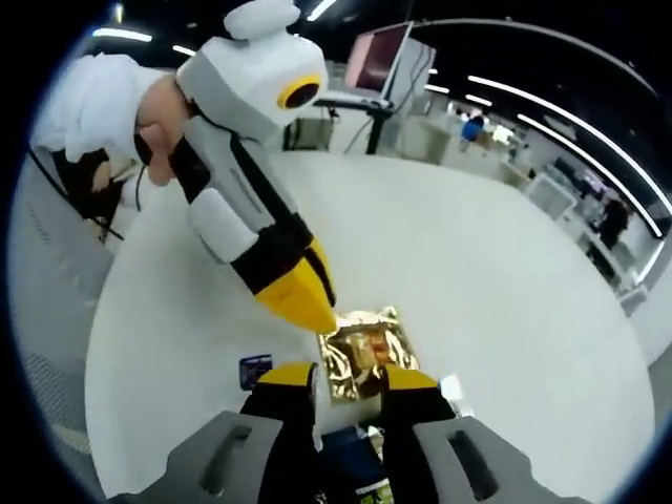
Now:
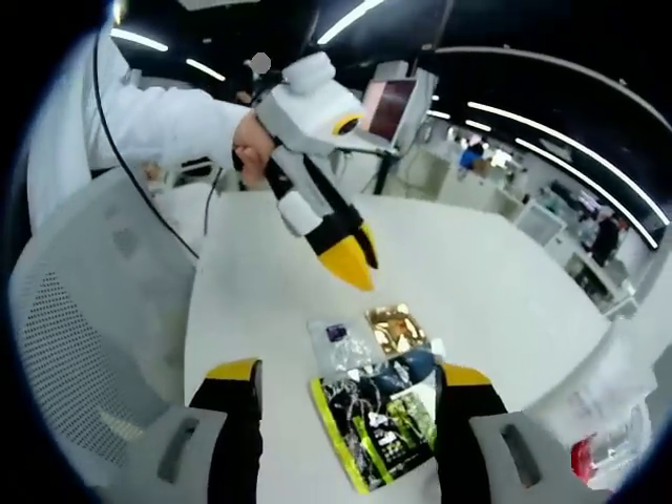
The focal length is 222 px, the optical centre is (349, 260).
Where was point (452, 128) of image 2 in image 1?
[451, 103]
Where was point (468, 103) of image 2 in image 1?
[468, 77]
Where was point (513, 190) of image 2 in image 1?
[518, 164]
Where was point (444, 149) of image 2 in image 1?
[444, 121]
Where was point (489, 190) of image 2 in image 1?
[493, 162]
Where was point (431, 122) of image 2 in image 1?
[429, 96]
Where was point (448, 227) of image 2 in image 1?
[456, 192]
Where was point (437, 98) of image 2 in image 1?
[435, 71]
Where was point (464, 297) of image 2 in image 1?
[487, 289]
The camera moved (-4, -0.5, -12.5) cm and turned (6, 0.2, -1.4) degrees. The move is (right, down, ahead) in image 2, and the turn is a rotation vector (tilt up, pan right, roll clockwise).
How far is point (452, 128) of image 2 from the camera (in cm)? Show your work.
Same point in image 1: (451, 103)
Lens distortion: too large to triangulate
Depth ~ 366.8 cm
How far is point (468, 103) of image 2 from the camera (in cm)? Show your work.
Same point in image 1: (468, 77)
Lens distortion: too large to triangulate
Depth ~ 315.9 cm
